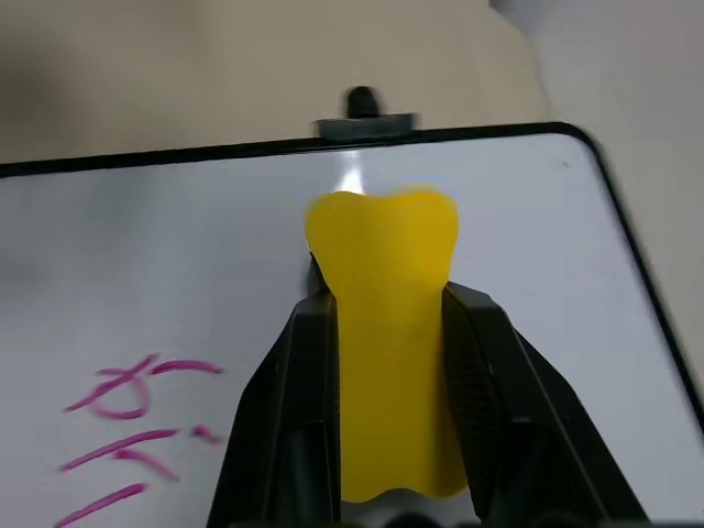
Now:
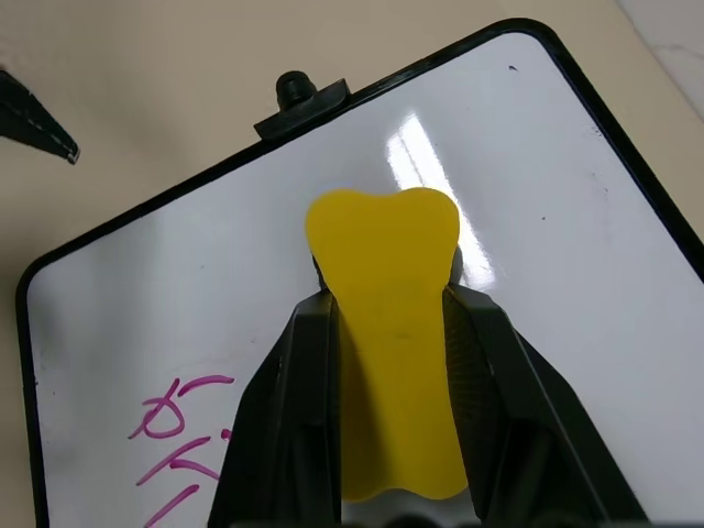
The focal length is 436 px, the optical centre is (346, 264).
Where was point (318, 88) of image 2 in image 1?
[387, 112]
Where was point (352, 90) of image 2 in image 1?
[415, 127]
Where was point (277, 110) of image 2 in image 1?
[340, 117]
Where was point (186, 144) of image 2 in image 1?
[229, 113]
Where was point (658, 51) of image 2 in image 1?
[663, 191]
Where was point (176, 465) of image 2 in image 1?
[124, 456]
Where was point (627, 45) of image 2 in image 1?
[643, 178]
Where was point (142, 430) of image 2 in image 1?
[90, 403]
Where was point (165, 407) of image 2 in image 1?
[126, 384]
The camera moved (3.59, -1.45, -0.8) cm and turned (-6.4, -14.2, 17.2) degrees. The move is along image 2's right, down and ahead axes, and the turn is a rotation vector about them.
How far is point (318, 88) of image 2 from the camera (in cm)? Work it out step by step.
Same point in image 1: (387, 112)
Lens distortion: small
With the camera's turn undone = (387, 112) rotated by (6.4, 14.2, -17.2) degrees = (444, 24)
Disparity in x = 444 - 318 = 126 px
Pixels from centre = 444 - 346 = 98 px
Depth = (focal length * move right - pixels from centre * move ahead) / disparity = (436 * 3.59 - 98 * (-0.8)) / 126 = (1565.24 - (-78.4)) / 126 = 1643.64 / 126 = 13.0 cm
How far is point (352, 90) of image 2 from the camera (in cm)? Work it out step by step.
Same point in image 1: (415, 127)
Lens distortion: small
With the camera's turn undone = (415, 127) rotated by (6.4, 14.2, -17.2) degrees = (479, 28)
Disparity in x = 479 - 352 = 127 px
Pixels from centre = 479 - 346 = 133 px
Depth = (focal length * move right - pixels from centre * move ahead) / disparity = (436 * 3.59 - 133 * (-0.8)) / 127 = (1565.24 - (-106.4)) / 127 = 1671.64 / 127 = 13.2 cm
